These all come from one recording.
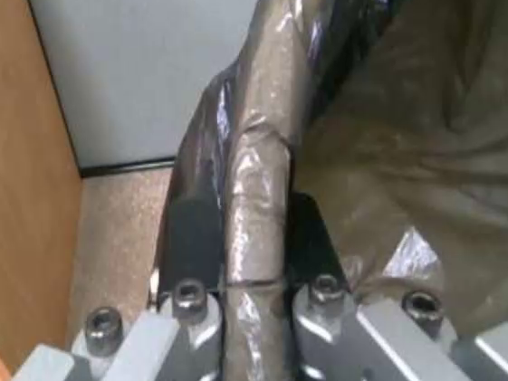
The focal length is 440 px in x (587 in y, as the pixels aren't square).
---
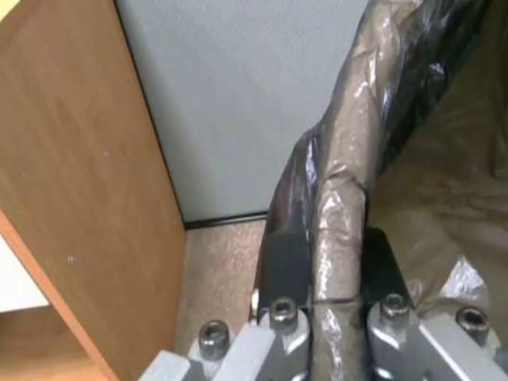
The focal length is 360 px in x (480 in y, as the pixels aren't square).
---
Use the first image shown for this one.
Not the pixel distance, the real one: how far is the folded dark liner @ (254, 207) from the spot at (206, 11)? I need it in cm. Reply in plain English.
A straight line from the folded dark liner @ (254, 207) to the spot at (206, 11) would be 49.8 cm long.
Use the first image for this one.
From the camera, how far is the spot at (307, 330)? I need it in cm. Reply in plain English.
The camera is separated from the spot at (307, 330) by 9.9 cm.
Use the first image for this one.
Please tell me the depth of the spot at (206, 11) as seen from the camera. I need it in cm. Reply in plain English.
The photo places the spot at (206, 11) at a depth of 56.7 cm.
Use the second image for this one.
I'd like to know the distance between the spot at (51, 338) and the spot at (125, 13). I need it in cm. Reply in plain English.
The vector from the spot at (51, 338) to the spot at (125, 13) has a length of 39.8 cm.
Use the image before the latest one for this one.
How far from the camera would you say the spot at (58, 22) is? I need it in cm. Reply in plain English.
From the lens, the spot at (58, 22) is about 55.4 cm away.
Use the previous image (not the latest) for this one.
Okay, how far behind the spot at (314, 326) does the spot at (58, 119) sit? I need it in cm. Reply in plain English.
Along the viewing axis, the spot at (58, 119) lies beyond the spot at (314, 326) by 52.0 cm.
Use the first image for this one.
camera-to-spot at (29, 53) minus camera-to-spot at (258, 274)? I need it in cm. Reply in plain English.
Behind the spot at (258, 274), at a greater camera distance, sits the spot at (29, 53), by 41.8 cm.
